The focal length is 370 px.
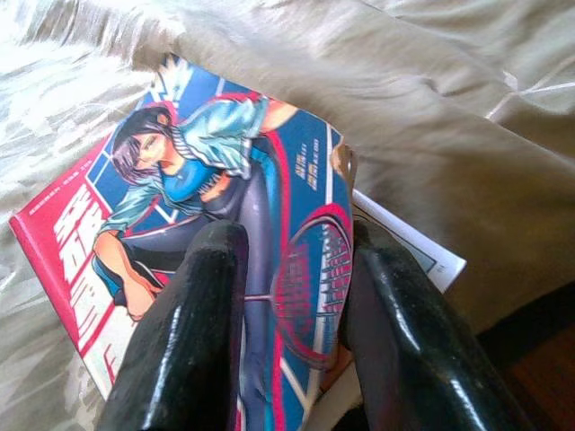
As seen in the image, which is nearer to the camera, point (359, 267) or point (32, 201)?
point (359, 267)

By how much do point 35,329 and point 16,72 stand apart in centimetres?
25.7

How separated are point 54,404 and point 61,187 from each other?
11.9 centimetres

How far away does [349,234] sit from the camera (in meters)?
0.10

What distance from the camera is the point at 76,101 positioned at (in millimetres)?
268

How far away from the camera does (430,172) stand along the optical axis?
17.3 centimetres

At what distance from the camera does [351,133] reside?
187 millimetres

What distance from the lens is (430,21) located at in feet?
0.76

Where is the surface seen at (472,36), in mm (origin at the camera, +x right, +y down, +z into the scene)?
(116, -111, 215)

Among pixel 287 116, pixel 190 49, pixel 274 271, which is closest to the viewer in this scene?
pixel 274 271

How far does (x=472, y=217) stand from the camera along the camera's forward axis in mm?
171

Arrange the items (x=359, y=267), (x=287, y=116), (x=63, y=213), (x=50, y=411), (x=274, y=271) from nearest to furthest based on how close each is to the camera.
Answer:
(x=359, y=267) < (x=274, y=271) < (x=287, y=116) < (x=50, y=411) < (x=63, y=213)

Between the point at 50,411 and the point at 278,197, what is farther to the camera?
the point at 50,411

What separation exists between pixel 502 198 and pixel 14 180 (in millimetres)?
297

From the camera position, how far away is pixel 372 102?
0.647ft

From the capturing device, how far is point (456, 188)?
170 millimetres

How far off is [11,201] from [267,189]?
0.20 m

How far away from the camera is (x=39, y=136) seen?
25.7cm

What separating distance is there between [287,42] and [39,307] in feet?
0.73

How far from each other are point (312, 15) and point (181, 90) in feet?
0.41

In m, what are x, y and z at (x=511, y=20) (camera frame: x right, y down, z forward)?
(0.140, -0.121, 0.215)

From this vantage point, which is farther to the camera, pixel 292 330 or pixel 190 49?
pixel 190 49

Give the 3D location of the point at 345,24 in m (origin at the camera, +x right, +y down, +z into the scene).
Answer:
(0.042, -0.132, 0.243)
